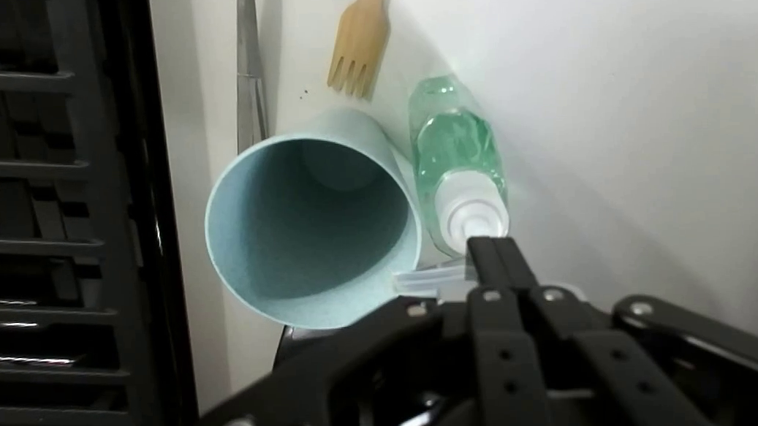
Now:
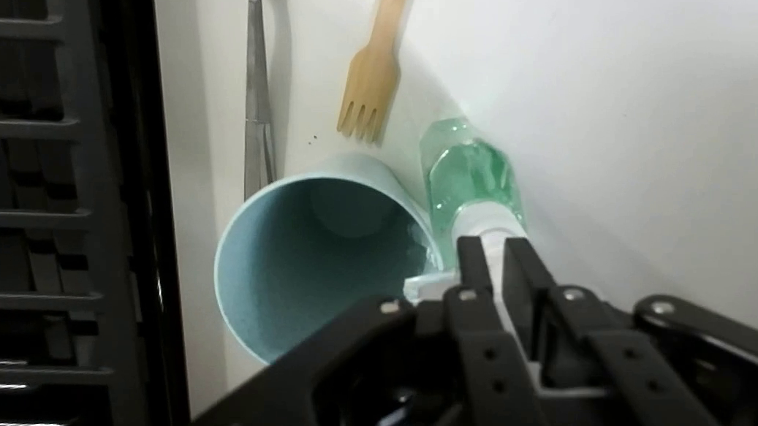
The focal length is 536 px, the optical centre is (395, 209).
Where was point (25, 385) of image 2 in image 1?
[36, 323]
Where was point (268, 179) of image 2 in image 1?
[261, 133]
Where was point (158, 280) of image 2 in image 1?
[157, 224]
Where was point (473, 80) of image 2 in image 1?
[462, 37]
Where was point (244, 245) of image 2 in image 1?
[233, 201]
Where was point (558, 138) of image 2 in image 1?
[546, 96]
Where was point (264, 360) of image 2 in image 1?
[254, 309]
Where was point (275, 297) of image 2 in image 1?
[265, 248]
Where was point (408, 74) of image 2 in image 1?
[397, 30]
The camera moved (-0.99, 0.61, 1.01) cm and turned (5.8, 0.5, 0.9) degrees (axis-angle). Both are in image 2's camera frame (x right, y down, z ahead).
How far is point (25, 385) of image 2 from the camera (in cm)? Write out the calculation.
Same point in image 1: (36, 323)
Lens distortion: small
With the camera's turn undone = (36, 323) rotated by (-5.8, -0.5, -0.9) degrees = (21, 388)
Shift in x = 21 - 25 = -4 px, too small to triangulate
Depth ≈ 37.8 cm
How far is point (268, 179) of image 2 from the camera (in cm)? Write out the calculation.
Same point in image 1: (261, 133)
Lens distortion: small
With the camera's turn undone = (261, 133) rotated by (-5.8, -0.5, -0.9) degrees = (256, 190)
Shift in x = 256 - 268 = -12 px
Pixels from centre = 256 - 395 = -139 px
Depth = (focal length × move right - pixels from centre × move ahead) / shift = (536 × (-0.99) - (-139) × 1.01) / (-12) = (-530.64 - (-140.39)) / (-12) = -390.25 / (-12) = 32.5 cm
